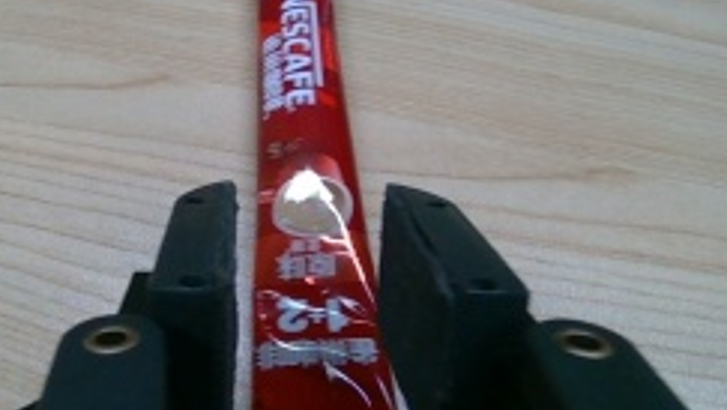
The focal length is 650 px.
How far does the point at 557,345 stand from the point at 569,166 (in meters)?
0.10

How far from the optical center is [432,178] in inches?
6.10

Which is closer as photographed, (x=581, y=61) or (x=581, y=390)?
(x=581, y=390)

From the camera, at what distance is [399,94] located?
0.17m

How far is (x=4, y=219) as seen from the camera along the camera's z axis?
13.1cm

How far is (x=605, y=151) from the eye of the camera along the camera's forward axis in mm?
167

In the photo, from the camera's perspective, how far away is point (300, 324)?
0.12 m

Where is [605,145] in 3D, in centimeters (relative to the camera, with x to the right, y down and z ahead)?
(5.7, -1.4, 16.9)

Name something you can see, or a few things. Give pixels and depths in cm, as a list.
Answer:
- wooden table (668, 85): 18.4 cm
- red coffee stick sachet (303, 205): 13.3 cm

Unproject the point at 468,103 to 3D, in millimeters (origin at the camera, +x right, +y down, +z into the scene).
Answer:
(25, -25, 170)

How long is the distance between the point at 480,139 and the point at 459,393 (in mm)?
96

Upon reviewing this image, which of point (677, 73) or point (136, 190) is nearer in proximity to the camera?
point (136, 190)

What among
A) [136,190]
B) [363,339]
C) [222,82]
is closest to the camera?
[363,339]

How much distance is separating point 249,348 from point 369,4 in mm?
107

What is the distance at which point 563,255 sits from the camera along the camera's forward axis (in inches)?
5.84

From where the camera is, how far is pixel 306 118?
145 mm

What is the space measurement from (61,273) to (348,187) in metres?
0.06

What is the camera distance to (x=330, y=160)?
5.47 inches
